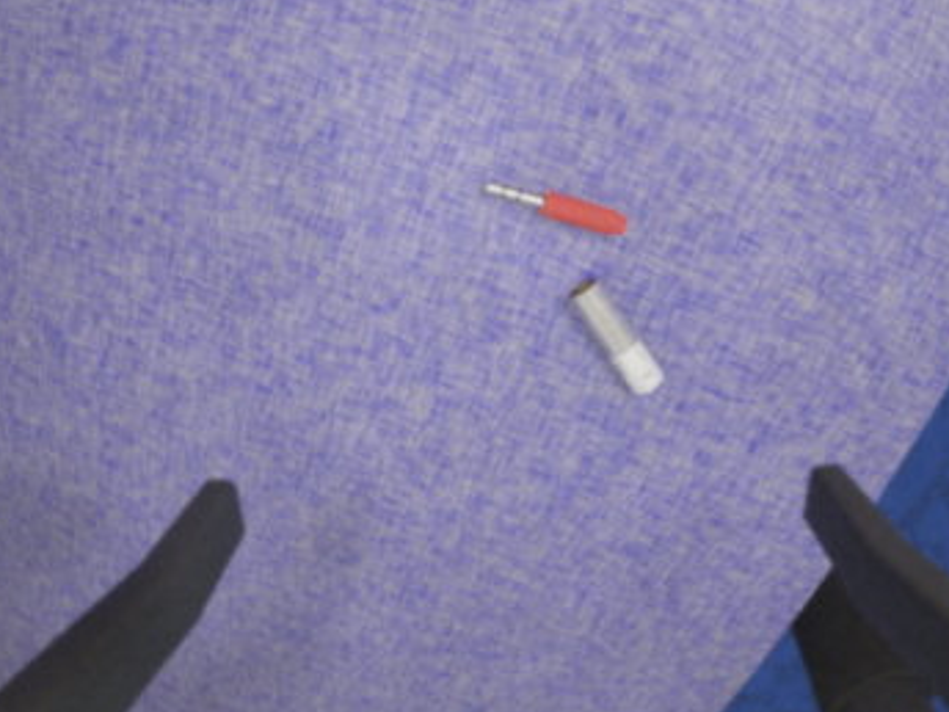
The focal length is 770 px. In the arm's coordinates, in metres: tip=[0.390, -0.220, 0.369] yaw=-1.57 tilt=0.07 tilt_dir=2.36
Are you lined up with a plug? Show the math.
Plug: pixel (564, 208)
Where the gripper would land: (543, 181)
Gap right in the image ~ 0.010 m
Gap up in the image ~ -0.012 m
Image right, in the arm's axes = (cos(yaw), sin(yaw)) = (cos(-1.57), sin(-1.57)) = (0.001, -1.000)
Image up, in the arm's axes = (-sin(yaw), cos(yaw)) = (1.000, 0.001)
Move = gap right * image right + gap up * image up = 0.010 * (0.001, -1.000) + (-0.012) * (1.000, 0.001) = (-0.012, -0.010) m
New position = tip + move = (0.390, -0.220) + (-0.012, -0.010) = (0.378, -0.230) m
Length of the move = sqrt((-0.012)**2 + (-0.010)**2) = 0.016 m
Lined up (within 0.02 m)? 0.016 < 0.02, so yes
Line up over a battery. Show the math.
Battery: pixel (616, 335)
Where the gripper would land: (543, 181)
Gap right in the image ~ 0.037 m
Gap up in the image ~ -0.076 m
Image right, in the arm's axes = (cos(yaw), sin(yaw)) = (cos(-1.57), sin(-1.57)) = (0.001, -1.000)
Image up, in the arm's axes = (-sin(yaw), cos(yaw)) = (1.000, 0.001)
Move = gap right * image right + gap up * image up = 0.037 * (0.001, -1.000) + (-0.076) * (1.000, 0.001) = (-0.076, -0.037) m
New position = tip + move = (0.390, -0.220) + (-0.076, -0.037) = (0.314, -0.257) m
Length of the move = sqrt((-0.076)**2 + (-0.037)**2) = 0.085 m
Already lined up (within 0.02 m)? 0.085 >= 0.02, so no
